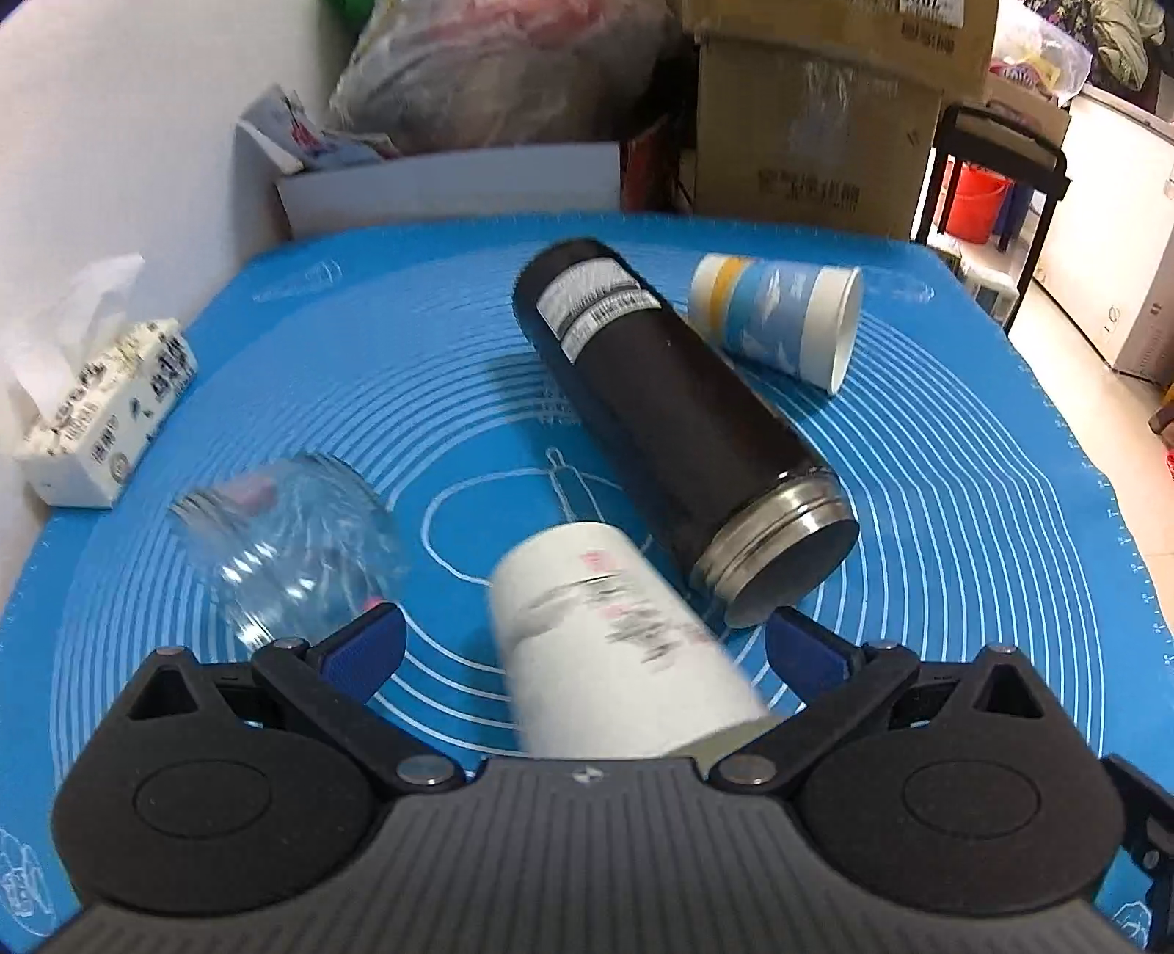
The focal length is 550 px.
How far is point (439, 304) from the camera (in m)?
0.353
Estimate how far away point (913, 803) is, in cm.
4.7
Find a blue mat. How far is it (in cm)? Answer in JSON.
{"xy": [954, 529], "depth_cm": 21.5}
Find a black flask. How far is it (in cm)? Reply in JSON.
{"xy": [676, 434], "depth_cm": 18.1}
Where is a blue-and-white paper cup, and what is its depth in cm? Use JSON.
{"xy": [777, 323], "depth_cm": 25.3}
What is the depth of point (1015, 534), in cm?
21.0
